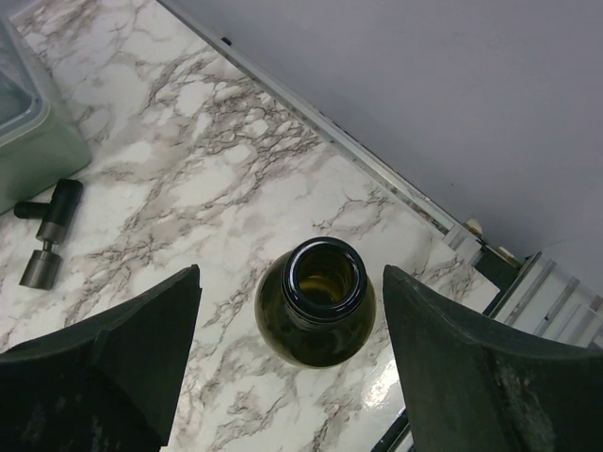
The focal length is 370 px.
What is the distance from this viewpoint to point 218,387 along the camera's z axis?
0.378 meters

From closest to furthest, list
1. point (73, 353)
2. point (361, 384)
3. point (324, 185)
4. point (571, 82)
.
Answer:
1. point (73, 353)
2. point (571, 82)
3. point (361, 384)
4. point (324, 185)

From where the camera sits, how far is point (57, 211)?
16.00 inches

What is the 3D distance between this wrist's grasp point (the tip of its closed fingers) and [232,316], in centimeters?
27.0

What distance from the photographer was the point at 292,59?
458mm

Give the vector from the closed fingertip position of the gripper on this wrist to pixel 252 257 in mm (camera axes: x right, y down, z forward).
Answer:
(-53, 13, 267)

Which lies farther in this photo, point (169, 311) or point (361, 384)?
point (361, 384)

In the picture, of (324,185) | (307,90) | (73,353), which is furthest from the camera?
(307,90)

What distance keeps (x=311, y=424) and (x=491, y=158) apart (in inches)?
12.37

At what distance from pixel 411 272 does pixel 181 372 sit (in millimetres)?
327

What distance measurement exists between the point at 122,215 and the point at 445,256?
1.236 feet

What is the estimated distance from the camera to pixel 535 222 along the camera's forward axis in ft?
1.226

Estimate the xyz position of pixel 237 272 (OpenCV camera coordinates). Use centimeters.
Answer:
(-7.4, 4.9, 41.2)

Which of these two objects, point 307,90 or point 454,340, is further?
point 307,90

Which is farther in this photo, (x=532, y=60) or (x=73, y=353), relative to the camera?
(x=532, y=60)

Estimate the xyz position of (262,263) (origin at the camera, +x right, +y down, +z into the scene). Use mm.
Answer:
(-47, 39, 415)

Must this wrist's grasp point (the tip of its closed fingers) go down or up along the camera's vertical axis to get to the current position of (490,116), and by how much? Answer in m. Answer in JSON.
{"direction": "up", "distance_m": 0.116}

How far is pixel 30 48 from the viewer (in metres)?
0.501

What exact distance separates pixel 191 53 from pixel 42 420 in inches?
20.67

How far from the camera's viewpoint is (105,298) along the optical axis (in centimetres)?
40.4

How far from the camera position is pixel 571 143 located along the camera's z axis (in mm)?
279

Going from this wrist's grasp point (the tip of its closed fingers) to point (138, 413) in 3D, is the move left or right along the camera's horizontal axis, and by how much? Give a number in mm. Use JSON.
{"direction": "left", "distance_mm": 37}

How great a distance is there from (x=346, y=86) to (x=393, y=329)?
353 mm

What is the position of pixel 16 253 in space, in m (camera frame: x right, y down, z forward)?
(-0.330, 0.029, 0.418)

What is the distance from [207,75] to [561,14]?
15.56 inches

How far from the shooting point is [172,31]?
1.668ft

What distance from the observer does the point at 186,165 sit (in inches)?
17.69
